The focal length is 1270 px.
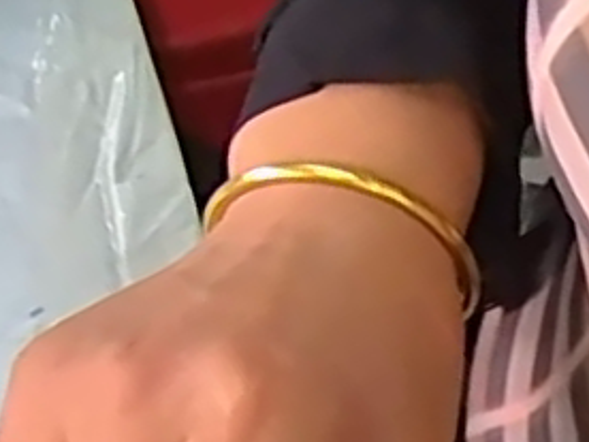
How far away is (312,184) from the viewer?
28.7 cm

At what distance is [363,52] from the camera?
0.30 metres

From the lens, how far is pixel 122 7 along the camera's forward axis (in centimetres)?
44.4

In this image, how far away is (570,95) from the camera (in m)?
0.20

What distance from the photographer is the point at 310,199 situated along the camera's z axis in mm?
283

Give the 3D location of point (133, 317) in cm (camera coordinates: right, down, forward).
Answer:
(-3.2, 1.9, 24.8)

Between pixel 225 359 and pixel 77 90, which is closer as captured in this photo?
pixel 225 359

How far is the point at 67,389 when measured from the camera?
0.783ft

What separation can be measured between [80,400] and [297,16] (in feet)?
0.41

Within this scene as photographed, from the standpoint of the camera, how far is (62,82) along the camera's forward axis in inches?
16.73

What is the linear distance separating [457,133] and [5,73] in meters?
0.19

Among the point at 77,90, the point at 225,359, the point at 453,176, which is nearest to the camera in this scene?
the point at 225,359

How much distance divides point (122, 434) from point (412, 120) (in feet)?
0.35

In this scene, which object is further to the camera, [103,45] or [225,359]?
[103,45]

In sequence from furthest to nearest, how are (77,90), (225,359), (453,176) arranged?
(77,90) → (453,176) → (225,359)

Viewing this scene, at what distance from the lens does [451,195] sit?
296mm

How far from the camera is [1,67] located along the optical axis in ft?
1.39

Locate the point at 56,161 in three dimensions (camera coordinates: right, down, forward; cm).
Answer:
(-7.7, -1.9, 40.5)

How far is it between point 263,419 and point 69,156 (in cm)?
20.9

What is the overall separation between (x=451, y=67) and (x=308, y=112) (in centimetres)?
3.4

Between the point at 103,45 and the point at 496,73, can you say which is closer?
the point at 496,73

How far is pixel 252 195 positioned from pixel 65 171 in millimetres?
128

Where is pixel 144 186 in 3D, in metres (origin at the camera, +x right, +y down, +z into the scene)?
(-0.048, -0.011, 0.402)
